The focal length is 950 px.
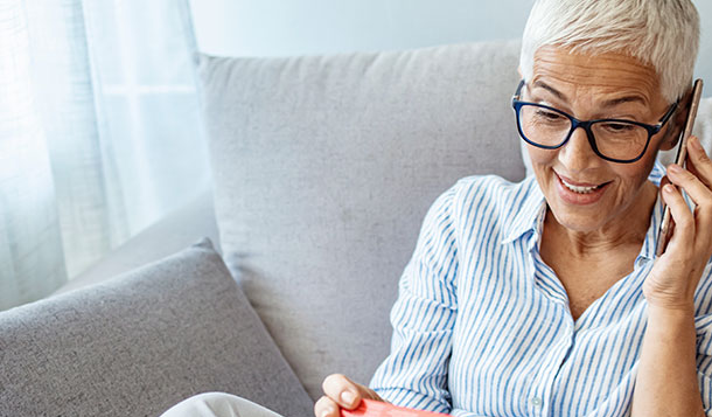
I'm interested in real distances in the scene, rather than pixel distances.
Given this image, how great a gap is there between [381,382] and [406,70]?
540 mm

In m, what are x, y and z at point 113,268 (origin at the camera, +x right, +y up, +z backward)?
(-0.44, -0.11, -1.73)

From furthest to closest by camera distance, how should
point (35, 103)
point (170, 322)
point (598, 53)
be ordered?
point (35, 103) → point (170, 322) → point (598, 53)

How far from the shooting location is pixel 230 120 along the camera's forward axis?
1665mm

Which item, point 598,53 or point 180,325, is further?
point 180,325

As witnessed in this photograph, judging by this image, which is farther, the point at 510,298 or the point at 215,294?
the point at 215,294

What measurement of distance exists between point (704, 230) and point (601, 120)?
18 cm

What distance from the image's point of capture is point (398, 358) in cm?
137

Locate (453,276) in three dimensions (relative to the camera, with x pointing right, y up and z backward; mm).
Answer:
(143, -100, -1389)

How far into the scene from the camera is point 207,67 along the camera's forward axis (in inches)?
67.7

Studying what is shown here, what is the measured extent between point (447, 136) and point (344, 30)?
562 mm

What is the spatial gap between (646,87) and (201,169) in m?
1.35

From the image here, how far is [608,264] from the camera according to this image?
4.28 ft

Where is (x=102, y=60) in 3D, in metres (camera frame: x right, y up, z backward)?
(-0.53, 0.31, -2.00)

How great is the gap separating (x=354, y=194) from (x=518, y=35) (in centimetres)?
56

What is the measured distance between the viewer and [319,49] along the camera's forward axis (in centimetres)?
204

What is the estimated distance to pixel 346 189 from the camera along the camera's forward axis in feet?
5.18

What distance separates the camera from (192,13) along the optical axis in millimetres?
2116

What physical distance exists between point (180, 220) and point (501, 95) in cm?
72

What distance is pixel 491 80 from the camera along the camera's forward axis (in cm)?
154

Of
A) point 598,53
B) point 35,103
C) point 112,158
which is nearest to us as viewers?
point 598,53

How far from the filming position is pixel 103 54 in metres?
2.00
